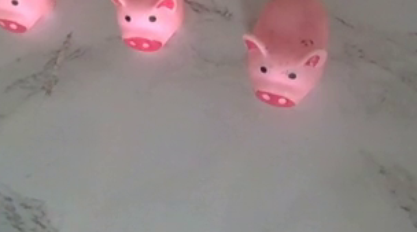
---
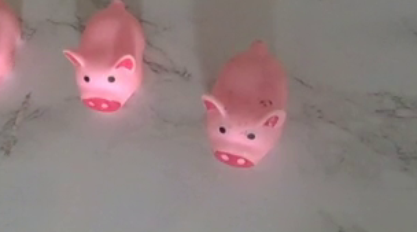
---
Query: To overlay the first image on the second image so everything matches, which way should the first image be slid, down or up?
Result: down
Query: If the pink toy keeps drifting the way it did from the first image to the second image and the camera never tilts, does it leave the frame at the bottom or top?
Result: bottom
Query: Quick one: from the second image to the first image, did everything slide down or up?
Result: up
